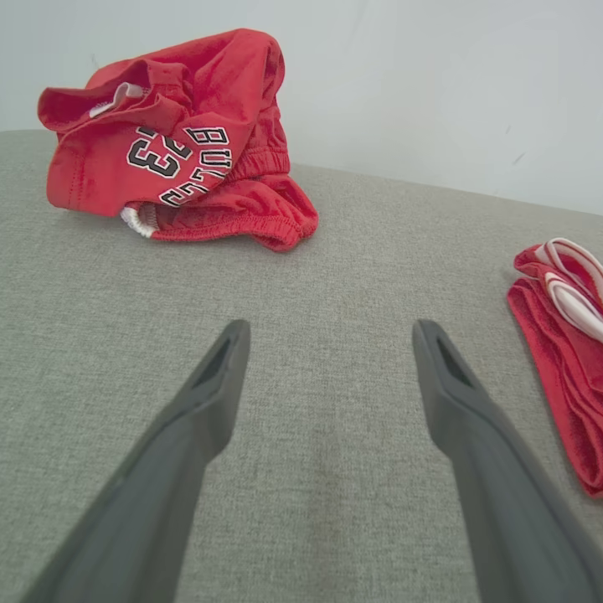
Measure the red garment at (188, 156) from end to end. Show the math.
Physical size ≈ 14.5 cm
Endpoints: (47, 188), (284, 135)
Apparent size = √((284 − 47)² + (188 − 135)²) = 243 px
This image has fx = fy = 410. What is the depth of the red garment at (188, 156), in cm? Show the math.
Distance = focal length × physical size ÷ apparent size = 410 × 14.5 ÷ 243 = 24.5 cm
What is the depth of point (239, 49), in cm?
25.6
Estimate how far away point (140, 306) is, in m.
0.204
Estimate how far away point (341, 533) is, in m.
0.145
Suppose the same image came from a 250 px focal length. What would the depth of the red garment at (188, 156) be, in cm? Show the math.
Distance = focal length × physical size ÷ apparent size = 250 × 14.5 ÷ 243 = 14.9 cm
